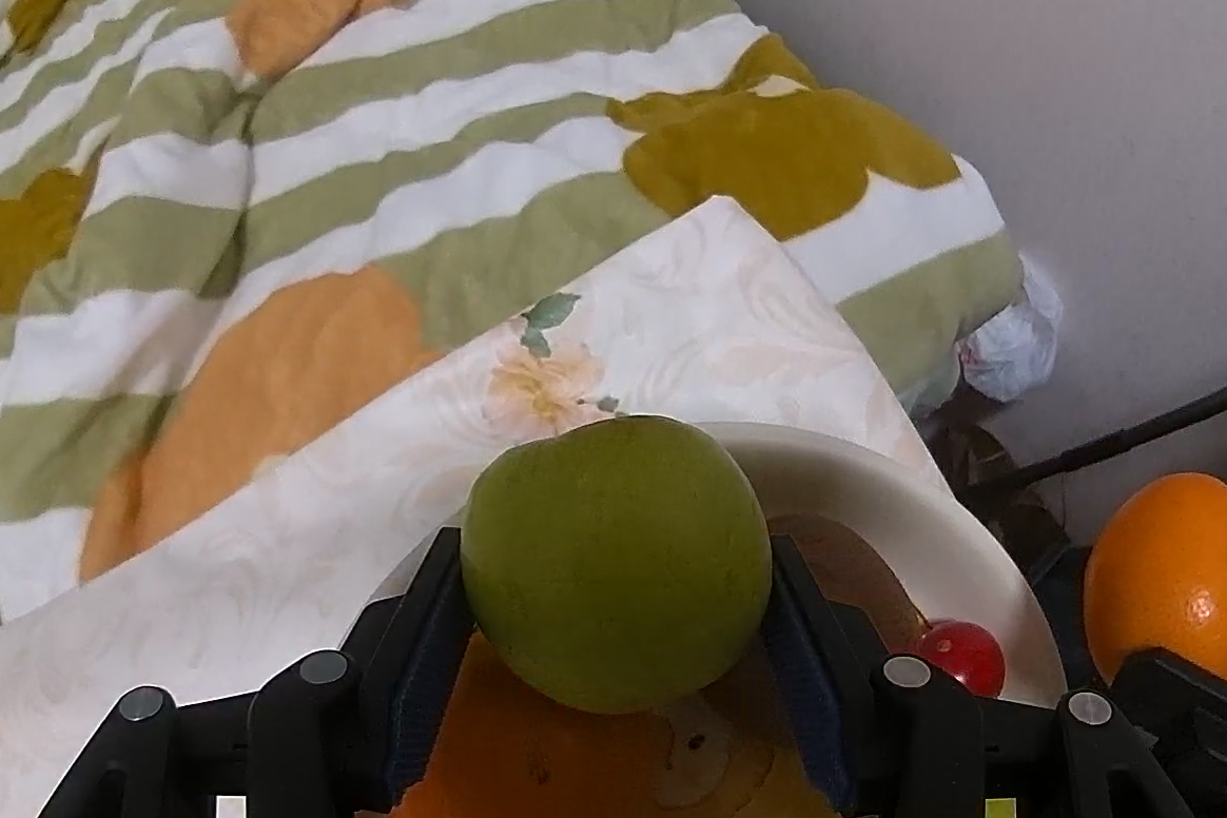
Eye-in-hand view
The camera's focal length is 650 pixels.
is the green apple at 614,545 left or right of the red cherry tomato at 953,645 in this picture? left
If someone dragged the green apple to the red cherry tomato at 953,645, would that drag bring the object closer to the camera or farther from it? farther
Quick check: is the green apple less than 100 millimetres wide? yes
